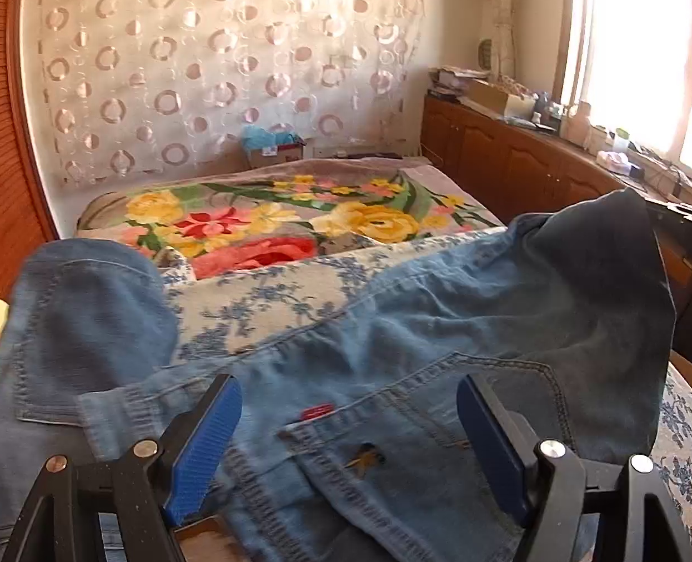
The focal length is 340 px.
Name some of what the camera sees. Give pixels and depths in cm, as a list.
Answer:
- bright floral blanket (269,221): 97.0 cm
- back pocket (413,454): 16.4 cm
- blue-and-white flowered sheet (257,304): 30.6 cm

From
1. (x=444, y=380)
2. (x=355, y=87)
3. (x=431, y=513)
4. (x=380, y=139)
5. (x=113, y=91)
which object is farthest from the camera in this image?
(x=380, y=139)

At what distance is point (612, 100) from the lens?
3.610 ft

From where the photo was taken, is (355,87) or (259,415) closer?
(259,415)

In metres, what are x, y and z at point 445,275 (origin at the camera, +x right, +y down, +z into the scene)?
(0.091, -0.005, 0.304)

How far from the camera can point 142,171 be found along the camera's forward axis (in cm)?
157.2

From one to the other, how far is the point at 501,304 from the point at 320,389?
0.179 metres

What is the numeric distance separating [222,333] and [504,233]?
0.337 m

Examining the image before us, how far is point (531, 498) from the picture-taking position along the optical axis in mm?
55

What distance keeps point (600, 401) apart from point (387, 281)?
19.7 centimetres

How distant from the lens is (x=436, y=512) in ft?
0.462

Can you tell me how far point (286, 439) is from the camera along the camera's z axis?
165 millimetres

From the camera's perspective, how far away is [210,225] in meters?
0.937

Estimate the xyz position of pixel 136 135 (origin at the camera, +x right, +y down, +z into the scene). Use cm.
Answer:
(-109.8, -77.8, 144.5)

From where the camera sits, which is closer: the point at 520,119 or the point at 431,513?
the point at 431,513

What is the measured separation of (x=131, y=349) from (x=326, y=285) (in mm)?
194

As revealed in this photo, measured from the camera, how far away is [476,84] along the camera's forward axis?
1524 mm

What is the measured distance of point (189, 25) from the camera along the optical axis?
3.982ft
